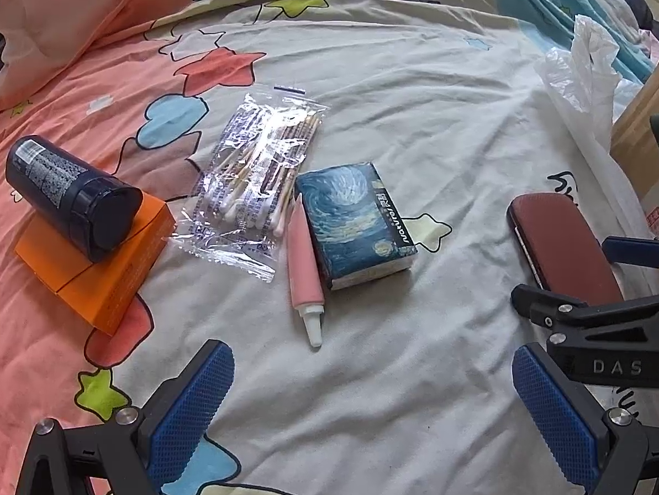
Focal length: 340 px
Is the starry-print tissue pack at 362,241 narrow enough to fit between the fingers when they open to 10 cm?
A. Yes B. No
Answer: A
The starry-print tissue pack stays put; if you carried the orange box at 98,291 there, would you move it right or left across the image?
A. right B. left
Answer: A
